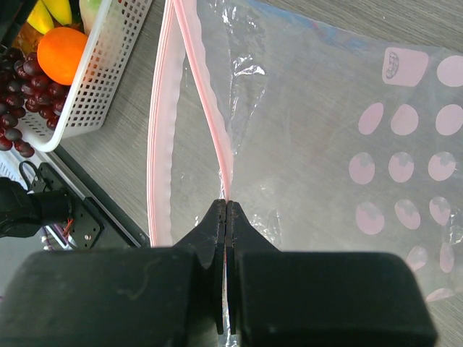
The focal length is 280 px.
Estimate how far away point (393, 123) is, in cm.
31.6
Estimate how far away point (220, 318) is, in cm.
7.9
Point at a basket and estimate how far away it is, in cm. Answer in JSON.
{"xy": [116, 29], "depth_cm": 39.2}
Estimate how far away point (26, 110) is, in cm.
44.9
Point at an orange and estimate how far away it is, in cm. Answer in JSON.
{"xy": [61, 46], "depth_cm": 36.5}
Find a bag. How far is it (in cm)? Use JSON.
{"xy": [331, 124], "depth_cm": 34.2}
